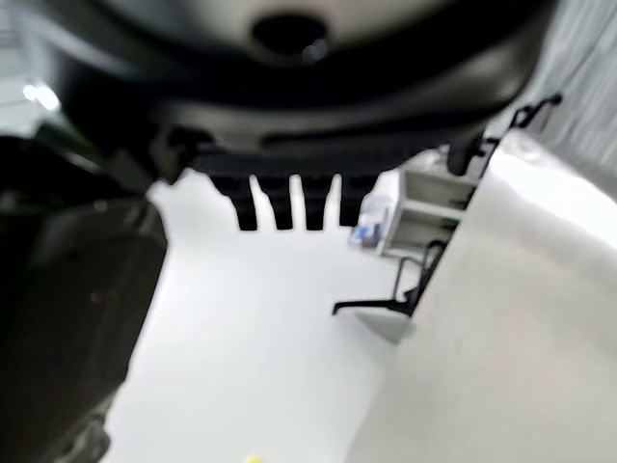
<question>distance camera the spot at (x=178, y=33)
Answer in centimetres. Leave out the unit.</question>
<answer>4.5</answer>
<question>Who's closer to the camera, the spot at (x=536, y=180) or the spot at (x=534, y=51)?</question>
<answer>spot at (x=534, y=51)</answer>
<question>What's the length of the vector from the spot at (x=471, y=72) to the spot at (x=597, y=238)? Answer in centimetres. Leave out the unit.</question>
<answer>19.4</answer>
